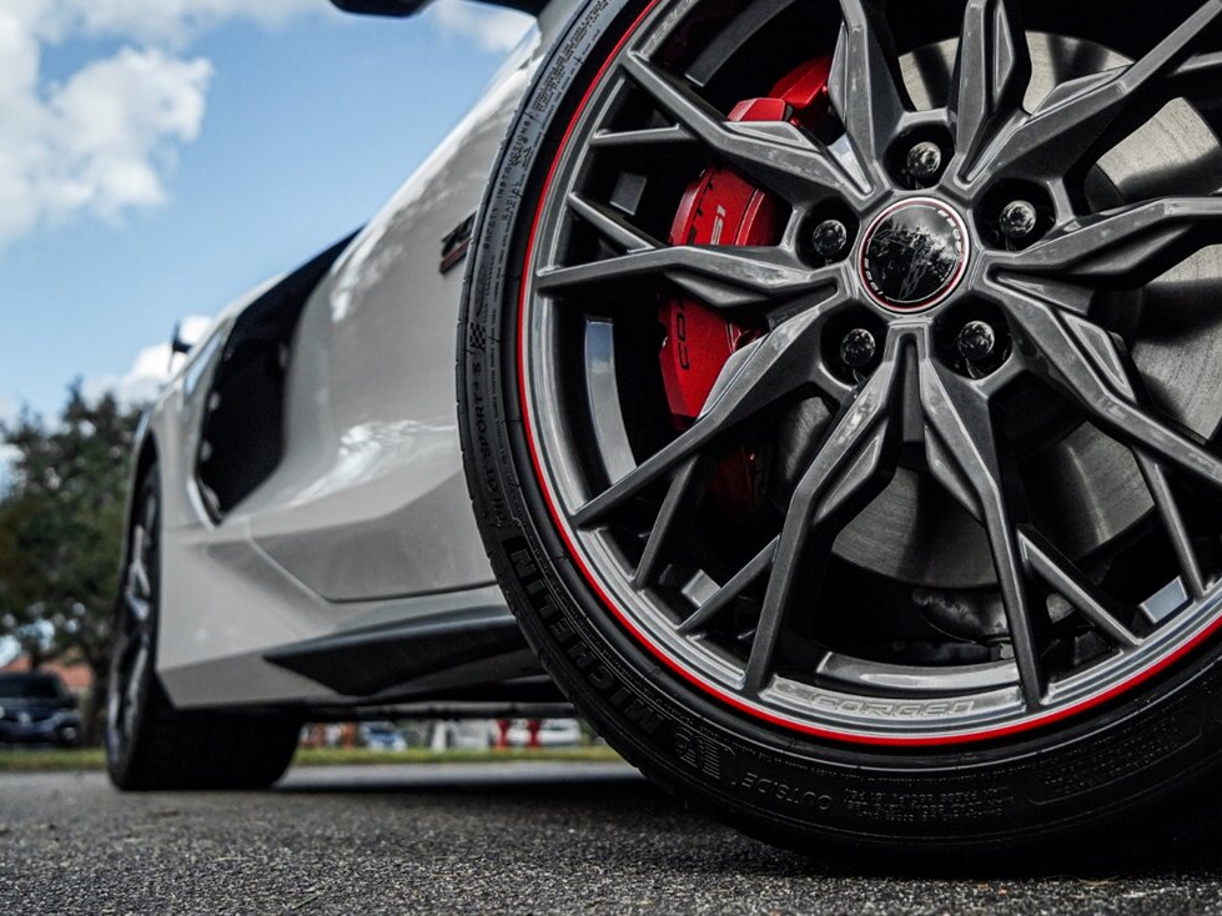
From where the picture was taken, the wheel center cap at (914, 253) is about 129.5cm away.
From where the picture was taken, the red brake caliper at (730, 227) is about 145.1cm away.
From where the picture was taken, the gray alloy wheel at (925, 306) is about 129.1cm away.
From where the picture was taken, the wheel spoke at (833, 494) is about 130.7cm away.
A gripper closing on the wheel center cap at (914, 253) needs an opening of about 6.7cm.
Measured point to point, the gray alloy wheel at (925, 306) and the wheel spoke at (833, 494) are 11.8cm apart.
